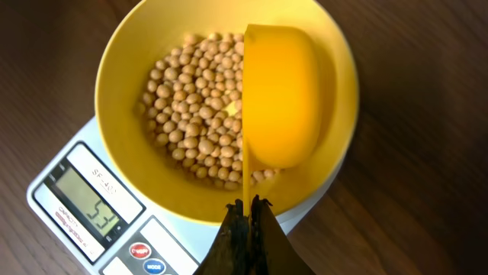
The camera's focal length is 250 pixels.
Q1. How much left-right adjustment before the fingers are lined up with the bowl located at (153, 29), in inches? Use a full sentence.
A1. The lateral offset of the bowl located at (153, 29) from the gripper fingertips is 1.9 inches to the left.

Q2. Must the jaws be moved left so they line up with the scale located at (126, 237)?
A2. Yes.

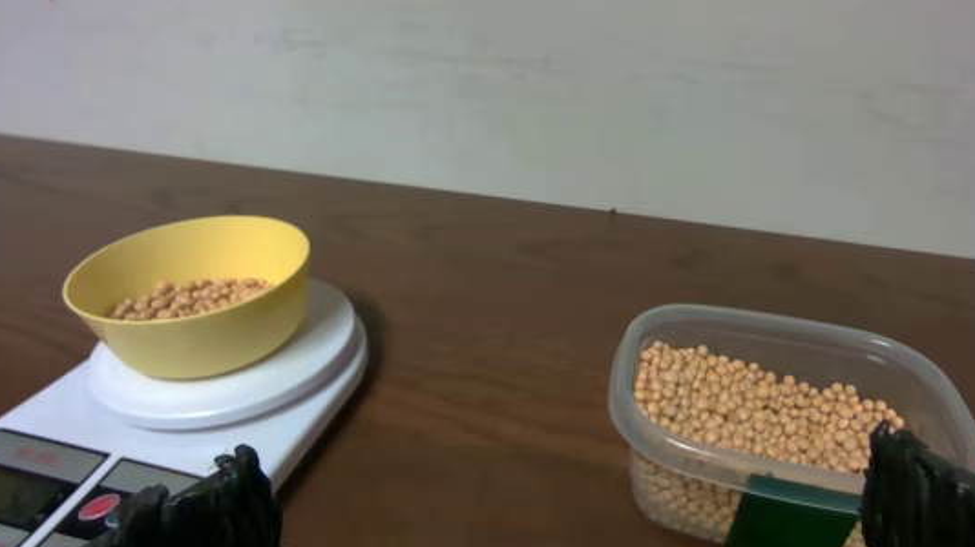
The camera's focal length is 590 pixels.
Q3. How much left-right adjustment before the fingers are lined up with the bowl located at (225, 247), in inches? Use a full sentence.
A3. The lateral offset of the bowl located at (225, 247) from the gripper fingertips is 8.1 inches to the left.

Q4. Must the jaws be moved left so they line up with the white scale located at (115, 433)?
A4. Yes.

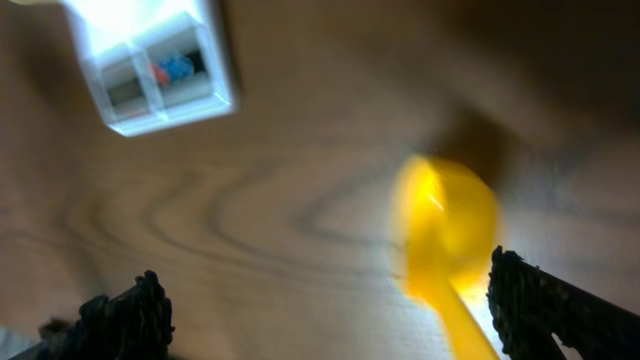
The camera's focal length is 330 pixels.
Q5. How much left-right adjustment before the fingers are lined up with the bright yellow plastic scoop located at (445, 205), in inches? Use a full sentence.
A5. The lateral offset of the bright yellow plastic scoop located at (445, 205) from the gripper fingertips is 2.7 inches to the right.

